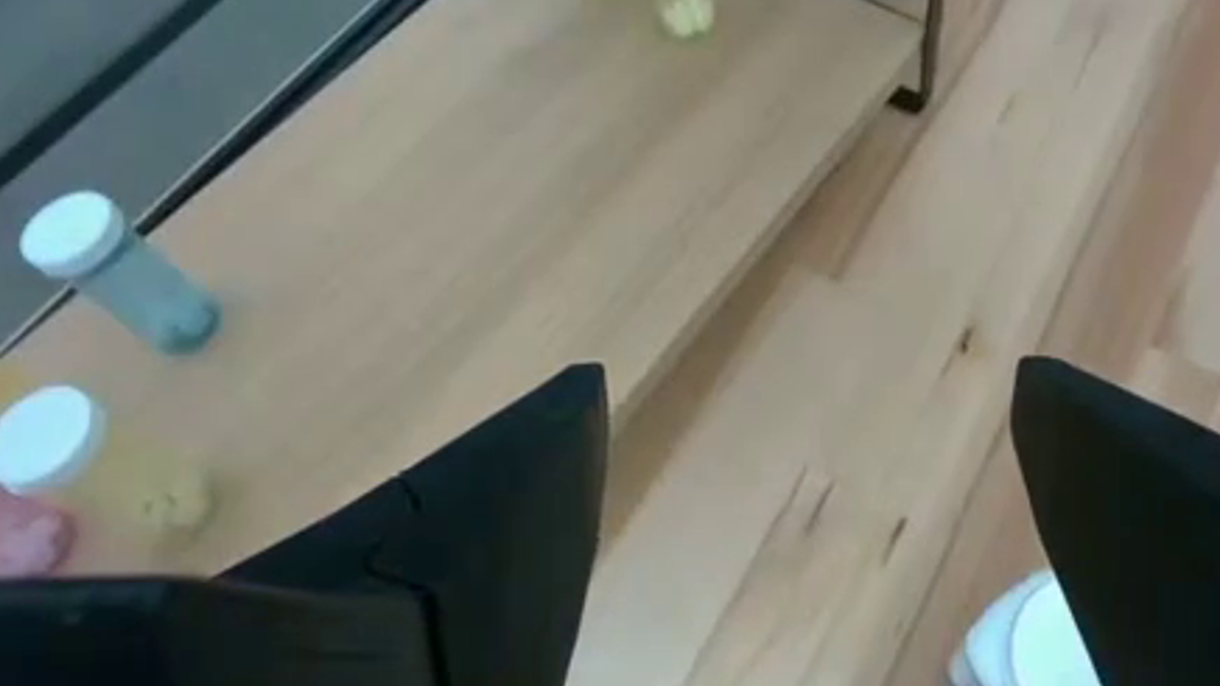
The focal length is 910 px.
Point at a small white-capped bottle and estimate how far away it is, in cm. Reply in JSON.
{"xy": [85, 247], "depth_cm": 26.1}
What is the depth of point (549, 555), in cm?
8.3
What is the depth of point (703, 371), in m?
0.339
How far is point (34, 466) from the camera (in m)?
0.222
